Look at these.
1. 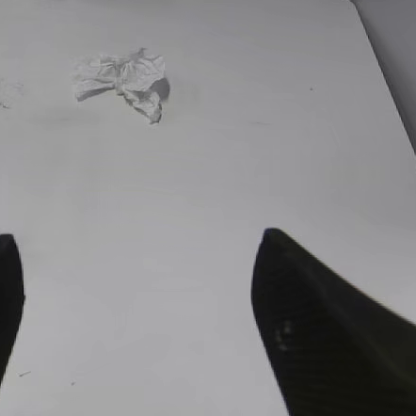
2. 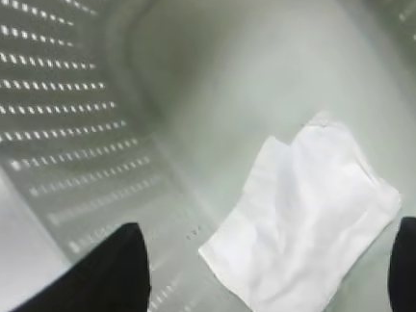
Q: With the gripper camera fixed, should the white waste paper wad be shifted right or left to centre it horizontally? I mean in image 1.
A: Right
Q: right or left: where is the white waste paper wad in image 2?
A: Right
